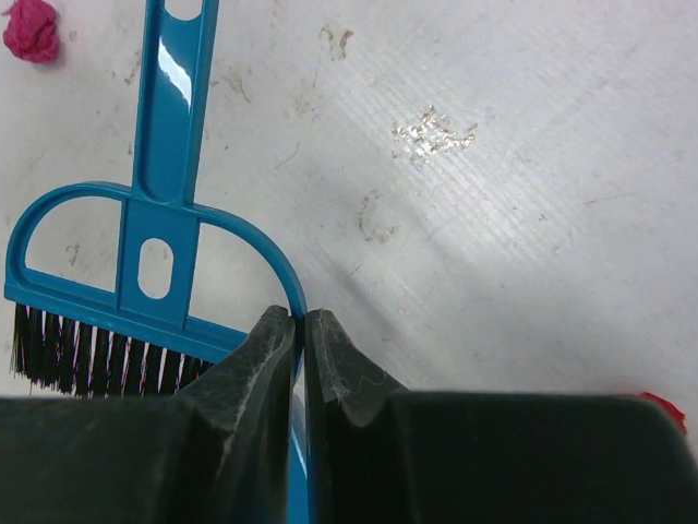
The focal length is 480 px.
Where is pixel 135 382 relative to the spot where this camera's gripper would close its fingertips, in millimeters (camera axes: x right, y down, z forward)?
(-57, 23, 8)

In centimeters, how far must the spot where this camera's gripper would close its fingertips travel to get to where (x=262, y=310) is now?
10.3

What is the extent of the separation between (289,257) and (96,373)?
0.363 ft

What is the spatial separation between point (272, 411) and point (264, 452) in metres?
0.013

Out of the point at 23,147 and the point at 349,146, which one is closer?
the point at 349,146

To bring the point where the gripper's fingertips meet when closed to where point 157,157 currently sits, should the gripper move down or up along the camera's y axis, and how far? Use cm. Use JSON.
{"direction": "up", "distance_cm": 4.9}

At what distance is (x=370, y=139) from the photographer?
232mm

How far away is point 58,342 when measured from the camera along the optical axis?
0.521 ft

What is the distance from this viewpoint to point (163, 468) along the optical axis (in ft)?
0.110

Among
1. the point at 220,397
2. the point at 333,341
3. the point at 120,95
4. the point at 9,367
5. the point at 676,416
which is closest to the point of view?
the point at 220,397

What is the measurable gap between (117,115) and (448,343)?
0.773ft

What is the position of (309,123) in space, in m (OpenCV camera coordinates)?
(-0.021, -0.071, 0.241)

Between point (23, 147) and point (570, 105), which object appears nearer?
point (570, 105)

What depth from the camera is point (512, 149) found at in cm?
21.2

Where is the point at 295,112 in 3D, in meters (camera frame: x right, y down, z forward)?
(-0.028, -0.077, 0.244)

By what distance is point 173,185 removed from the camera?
0.451ft

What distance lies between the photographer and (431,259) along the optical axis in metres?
0.221

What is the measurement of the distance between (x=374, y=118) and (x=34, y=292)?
6.45 inches

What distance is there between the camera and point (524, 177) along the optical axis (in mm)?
210

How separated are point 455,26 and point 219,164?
13.7 cm

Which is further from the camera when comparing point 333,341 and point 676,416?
point 676,416

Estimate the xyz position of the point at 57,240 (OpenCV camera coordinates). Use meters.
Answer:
(-0.191, -0.014, 0.293)

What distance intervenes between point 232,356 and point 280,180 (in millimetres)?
160

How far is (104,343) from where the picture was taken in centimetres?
15.5

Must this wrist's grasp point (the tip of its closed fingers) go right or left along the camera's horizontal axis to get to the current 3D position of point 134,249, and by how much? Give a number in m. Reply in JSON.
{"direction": "left", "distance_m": 0.053}

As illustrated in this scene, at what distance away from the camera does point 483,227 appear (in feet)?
0.705

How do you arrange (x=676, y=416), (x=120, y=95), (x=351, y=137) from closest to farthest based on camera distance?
1. (x=676, y=416)
2. (x=351, y=137)
3. (x=120, y=95)
